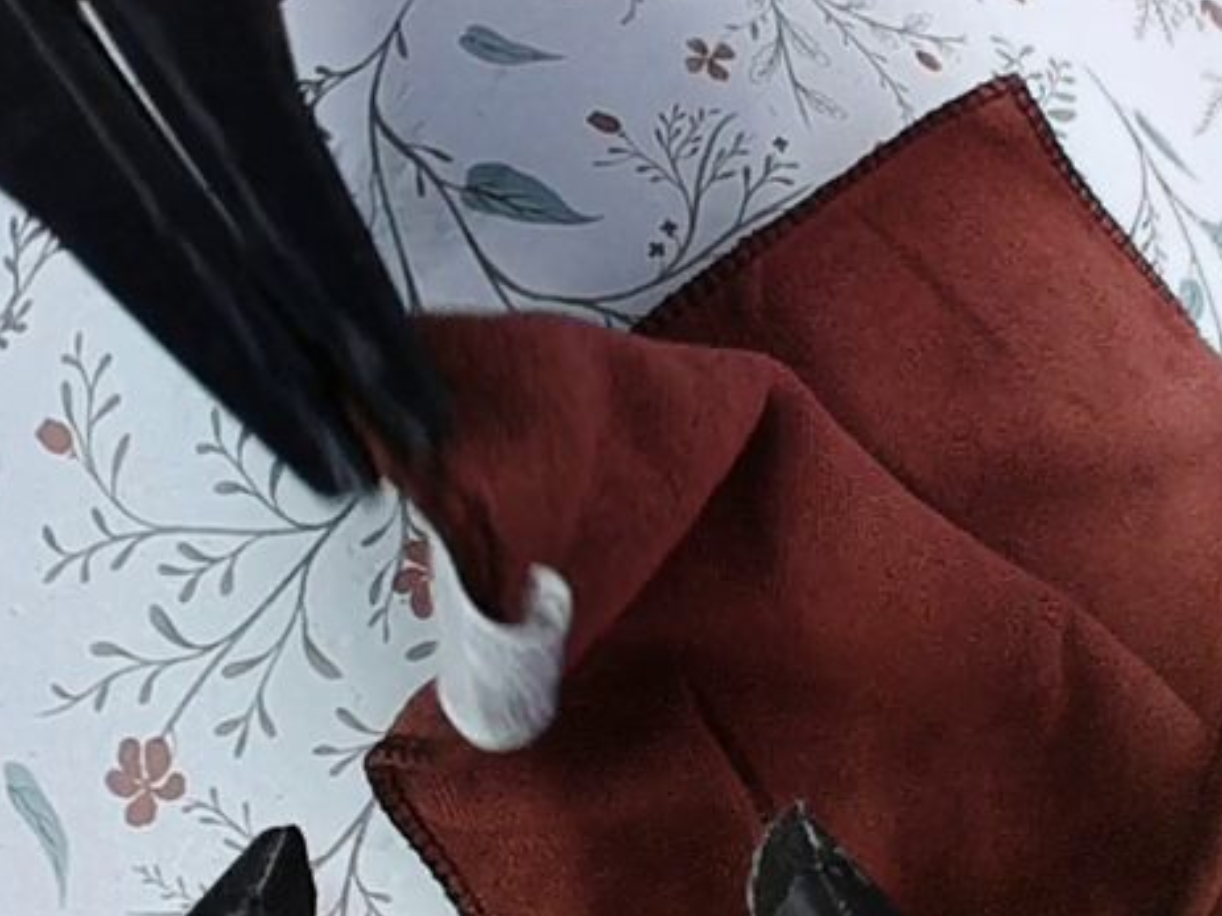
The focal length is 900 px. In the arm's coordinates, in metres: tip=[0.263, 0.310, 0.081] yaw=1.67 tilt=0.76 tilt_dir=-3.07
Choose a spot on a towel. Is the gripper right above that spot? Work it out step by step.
Towel: at (909, 518)
Going straight down, the gripper lands at: (528, 802)
Error right in the picture ≈ 0.075 m
Error up in the picture ≈ 0.050 m
Picture right, in the arm's axes = (cos(yaw), sin(yaw)) = (cos(1.67), sin(1.67)) = (-0.099, 0.995)
Picture up, in the arm's axes = (-sin(yaw), cos(yaw)) = (-0.995, -0.099)
Move = error right * picture right + error up * picture up = 0.075 * (-0.099, 0.995) + 0.050 * (-0.995, -0.099) = (-0.057, 0.070) m
New position = tip + move = (0.263, 0.310) + (-0.057, 0.070) = (0.206, 0.380) m
Distance to move = sqrt((-0.057)^2 + 0.070^2) = 0.090 m
Lined up (within 0.02 m)? 0.090 >= 0.02, so no
